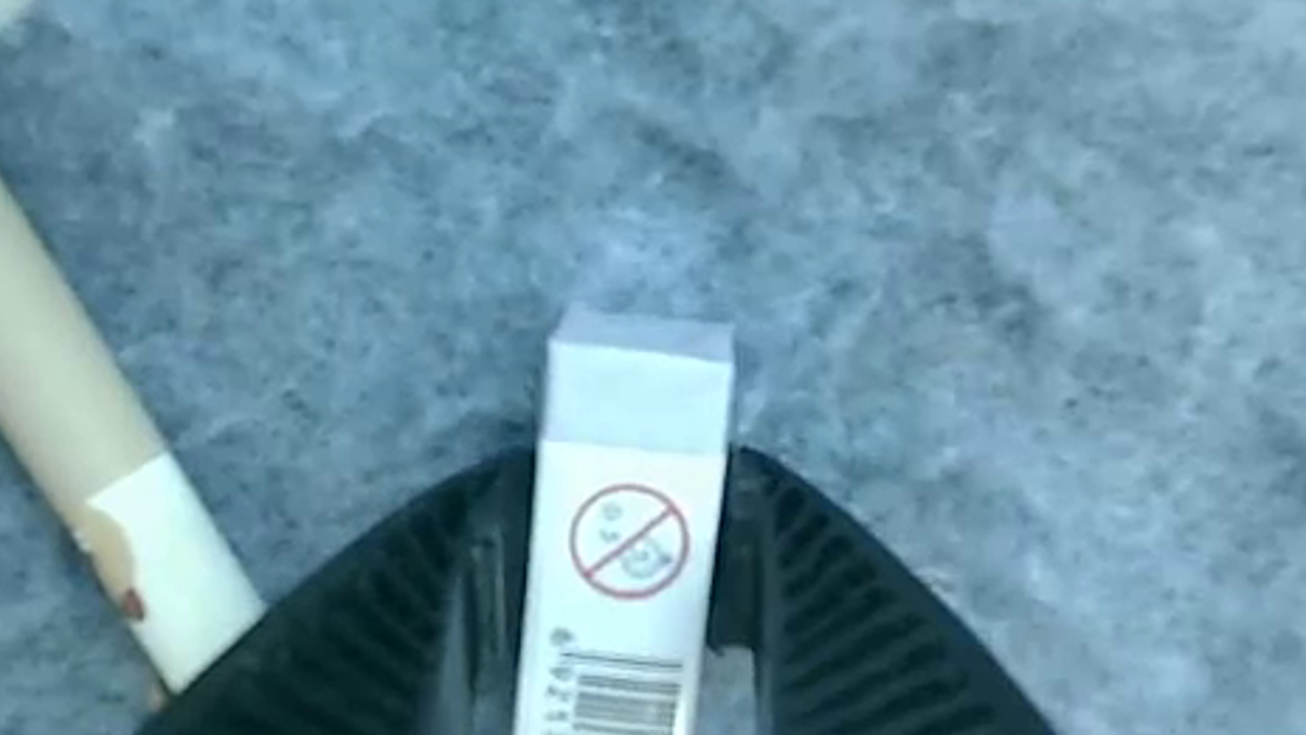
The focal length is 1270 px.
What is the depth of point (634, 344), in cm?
10.4
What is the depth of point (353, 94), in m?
0.12
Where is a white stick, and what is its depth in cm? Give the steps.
Location: (634, 468)
Edge pixels: (521, 611), (706, 628)
Size in pixels = √((706 - 521)² + (628 - 611)²) = 186 px
Real size ≈ 1.5 cm
Distance from the camera = focal length × real size / size in pixels = 1270 × 1.5 / 186 = 10.2 cm
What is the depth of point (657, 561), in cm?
10.5
